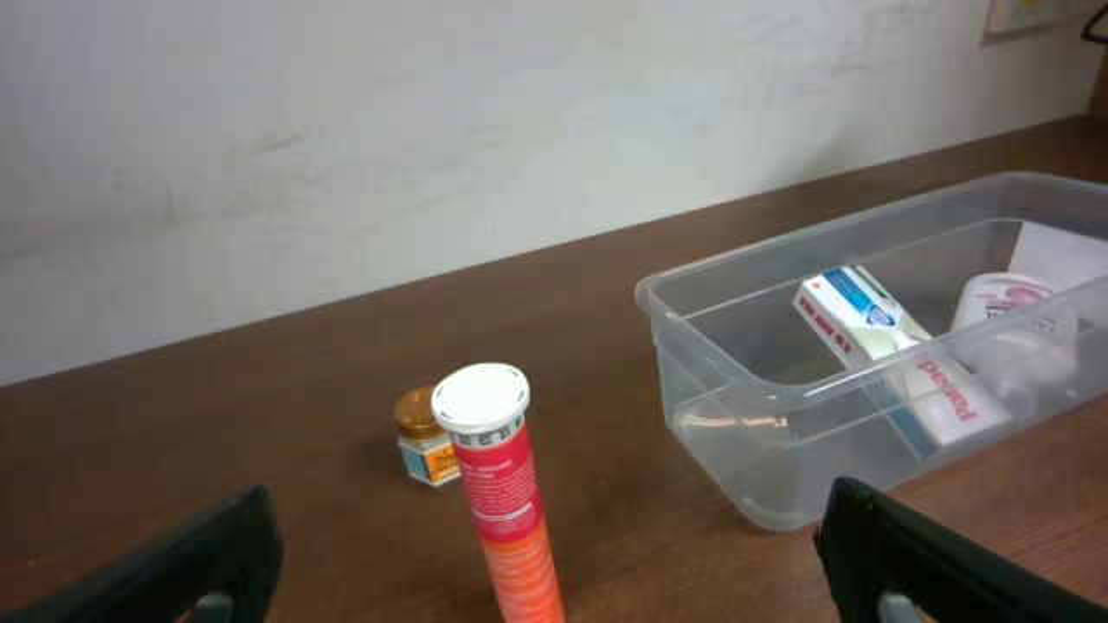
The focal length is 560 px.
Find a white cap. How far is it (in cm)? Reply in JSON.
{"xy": [482, 395], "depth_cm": 18.4}
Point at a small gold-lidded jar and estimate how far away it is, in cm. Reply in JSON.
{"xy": [425, 440], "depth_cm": 33.1}
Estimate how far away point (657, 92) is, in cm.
62.4
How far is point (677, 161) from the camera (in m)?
0.67
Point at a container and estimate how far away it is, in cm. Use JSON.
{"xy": [774, 416], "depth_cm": 24.2}
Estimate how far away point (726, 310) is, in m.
0.35
